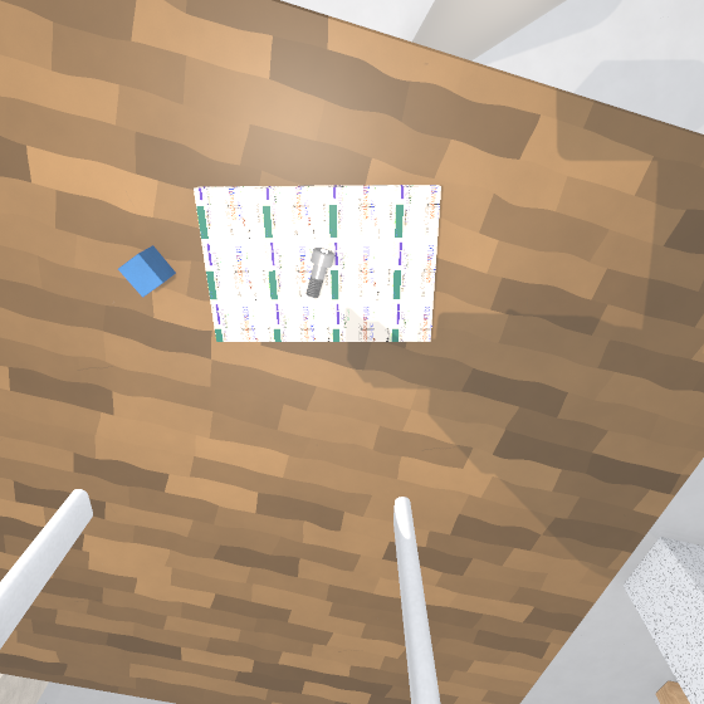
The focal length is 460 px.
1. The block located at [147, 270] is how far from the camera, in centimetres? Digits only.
39
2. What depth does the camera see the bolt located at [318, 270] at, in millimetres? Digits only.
386
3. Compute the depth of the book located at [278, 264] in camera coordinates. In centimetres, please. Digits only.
40
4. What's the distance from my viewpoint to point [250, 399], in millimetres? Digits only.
473
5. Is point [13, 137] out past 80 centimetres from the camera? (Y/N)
N
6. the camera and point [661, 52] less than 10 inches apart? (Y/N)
N
